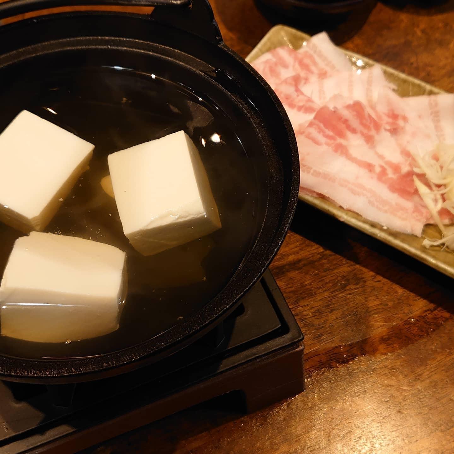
Q1. Check whether the simmering tofu in broth at pixel (x=163, y=193) measures more than 30 millimeters from side to side.
[A] No
[B] Yes
A1. [B] Yes

Q2. How far does the simmering tofu in broth at pixel (x=163, y=193) sit from the sliced pork belly at pixel (x=356, y=186)?
[A] 298 millimeters
[B] 146 millimeters
A2. [B] 146 millimeters

Q3. Estimate the distance between the camera and the simmering tofu in broth at pixel (x=163, y=193).
[A] 213 millimeters
[B] 328 millimeters
A3. [B] 328 millimeters

